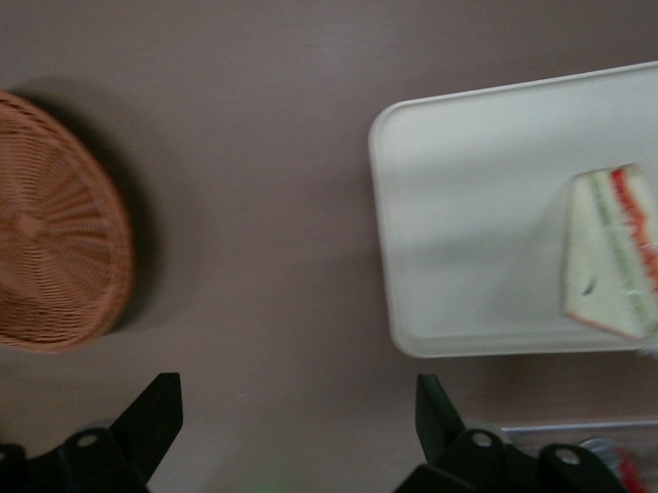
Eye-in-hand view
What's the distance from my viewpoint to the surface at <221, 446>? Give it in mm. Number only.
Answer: 554
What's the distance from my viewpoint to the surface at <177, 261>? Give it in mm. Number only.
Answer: 453
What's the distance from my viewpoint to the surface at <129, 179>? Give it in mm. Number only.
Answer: 425
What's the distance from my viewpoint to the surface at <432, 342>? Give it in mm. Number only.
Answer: 436
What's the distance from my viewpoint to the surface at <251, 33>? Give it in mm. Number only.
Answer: 356
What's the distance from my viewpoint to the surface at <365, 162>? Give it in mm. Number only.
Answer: 381
